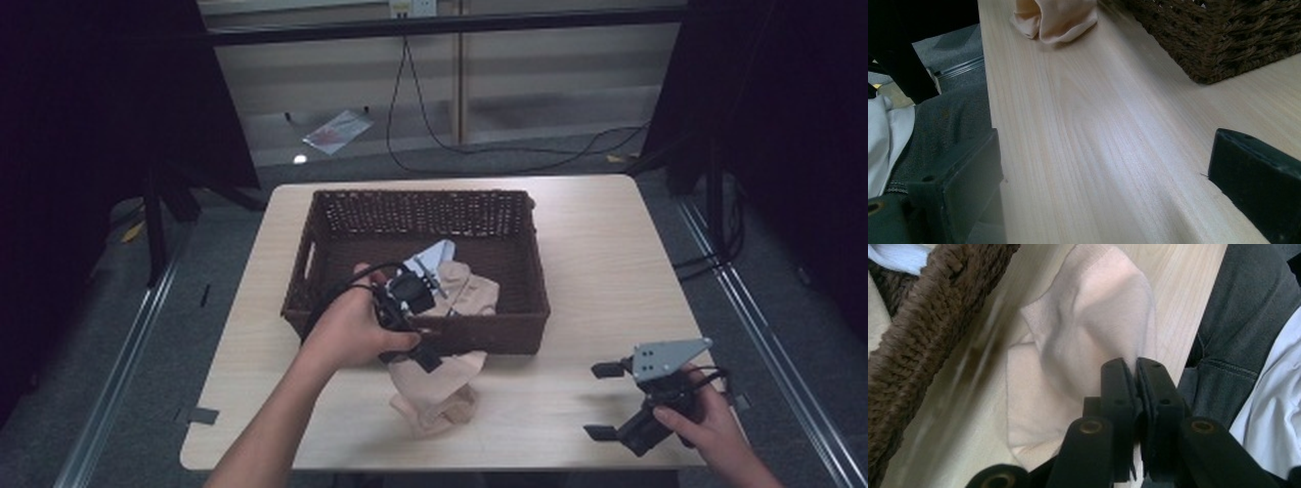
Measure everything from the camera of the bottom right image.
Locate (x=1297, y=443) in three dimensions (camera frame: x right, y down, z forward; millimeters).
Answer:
(214, 79, 270)

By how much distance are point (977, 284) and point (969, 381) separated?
71 millimetres

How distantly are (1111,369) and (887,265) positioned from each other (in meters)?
0.163

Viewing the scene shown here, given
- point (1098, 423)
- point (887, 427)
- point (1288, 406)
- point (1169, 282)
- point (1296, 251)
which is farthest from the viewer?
point (1296, 251)

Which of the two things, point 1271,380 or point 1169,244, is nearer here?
point 1169,244

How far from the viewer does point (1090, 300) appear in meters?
0.141

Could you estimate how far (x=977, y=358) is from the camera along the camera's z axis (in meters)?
0.203

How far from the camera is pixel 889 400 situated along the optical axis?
0.107 m

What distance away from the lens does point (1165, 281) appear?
247 millimetres

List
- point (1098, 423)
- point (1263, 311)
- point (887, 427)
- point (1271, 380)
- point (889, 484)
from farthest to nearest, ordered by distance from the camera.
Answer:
point (1263, 311), point (1271, 380), point (889, 484), point (887, 427), point (1098, 423)

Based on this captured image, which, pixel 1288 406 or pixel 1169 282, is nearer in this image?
pixel 1169 282

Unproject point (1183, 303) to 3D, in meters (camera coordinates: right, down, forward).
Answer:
(0.090, -0.057, 0.251)

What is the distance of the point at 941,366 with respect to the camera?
193mm

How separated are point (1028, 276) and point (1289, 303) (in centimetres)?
33.9

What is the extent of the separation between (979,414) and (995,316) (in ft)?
0.230

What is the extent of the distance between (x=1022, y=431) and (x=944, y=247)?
0.128 m

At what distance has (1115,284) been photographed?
140mm

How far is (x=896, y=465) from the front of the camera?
18.8cm

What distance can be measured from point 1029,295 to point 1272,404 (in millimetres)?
276

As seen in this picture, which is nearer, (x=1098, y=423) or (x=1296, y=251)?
(x=1098, y=423)

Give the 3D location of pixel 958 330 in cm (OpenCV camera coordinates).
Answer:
(-7.8, -2.2, 18.3)

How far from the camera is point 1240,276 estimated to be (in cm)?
33.8

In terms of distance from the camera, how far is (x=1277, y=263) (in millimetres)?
350
